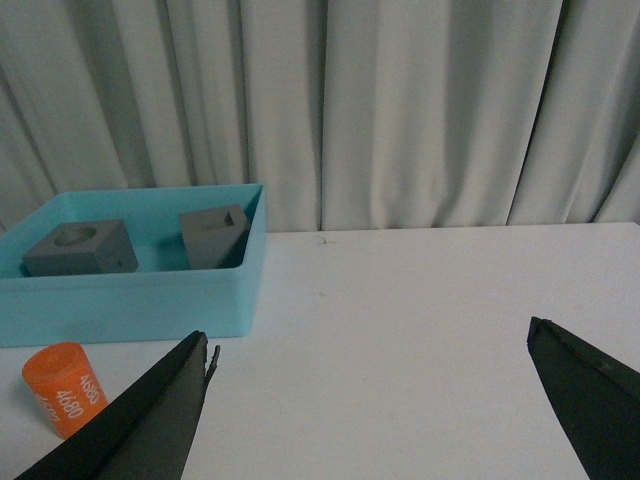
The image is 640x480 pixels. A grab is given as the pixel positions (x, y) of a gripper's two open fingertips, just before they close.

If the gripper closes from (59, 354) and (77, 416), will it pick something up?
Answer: Yes

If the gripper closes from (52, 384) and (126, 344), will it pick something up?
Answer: No

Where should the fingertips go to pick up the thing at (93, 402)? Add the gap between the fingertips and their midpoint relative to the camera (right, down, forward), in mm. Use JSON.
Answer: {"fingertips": [[21, 407], [104, 363]], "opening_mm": 68, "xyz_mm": [-227, 125, 352]}

